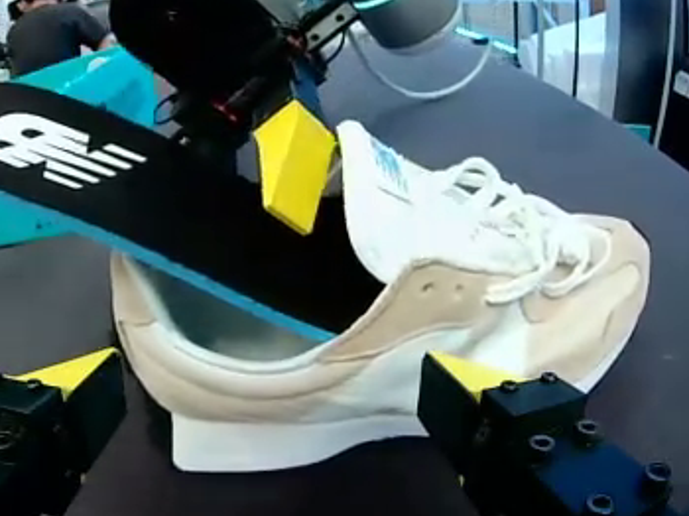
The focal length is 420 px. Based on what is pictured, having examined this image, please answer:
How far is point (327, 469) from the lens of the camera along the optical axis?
18.5 cm

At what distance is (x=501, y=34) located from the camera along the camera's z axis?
3.681 meters

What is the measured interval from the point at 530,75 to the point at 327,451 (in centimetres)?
68.4

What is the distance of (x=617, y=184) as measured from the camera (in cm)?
35.2

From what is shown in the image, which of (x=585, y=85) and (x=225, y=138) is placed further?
(x=585, y=85)

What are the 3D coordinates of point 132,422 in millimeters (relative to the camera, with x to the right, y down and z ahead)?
(-115, 98, 203)

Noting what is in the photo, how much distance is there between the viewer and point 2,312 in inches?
10.59

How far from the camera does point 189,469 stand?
0.585 ft

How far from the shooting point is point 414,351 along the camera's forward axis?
14.3cm

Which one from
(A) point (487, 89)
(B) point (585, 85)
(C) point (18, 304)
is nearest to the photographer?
(C) point (18, 304)

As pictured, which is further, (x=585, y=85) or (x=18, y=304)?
(x=585, y=85)

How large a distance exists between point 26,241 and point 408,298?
0.416m

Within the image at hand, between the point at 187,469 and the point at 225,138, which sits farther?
the point at 225,138

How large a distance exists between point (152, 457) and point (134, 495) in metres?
0.025

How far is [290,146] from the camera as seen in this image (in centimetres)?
14.2

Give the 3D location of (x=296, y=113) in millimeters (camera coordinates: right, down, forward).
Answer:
(-17, -54, 149)

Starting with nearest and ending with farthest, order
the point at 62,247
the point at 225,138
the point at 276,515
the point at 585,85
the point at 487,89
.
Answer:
the point at 276,515, the point at 225,138, the point at 62,247, the point at 487,89, the point at 585,85

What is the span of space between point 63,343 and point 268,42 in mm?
246

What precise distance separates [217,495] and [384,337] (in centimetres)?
12.0

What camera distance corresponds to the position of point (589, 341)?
0.561ft

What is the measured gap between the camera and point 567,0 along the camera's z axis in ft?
6.084

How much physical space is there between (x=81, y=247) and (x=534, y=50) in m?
1.994

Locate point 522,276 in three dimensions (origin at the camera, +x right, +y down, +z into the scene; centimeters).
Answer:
(6.9, 0.9, 15.1)
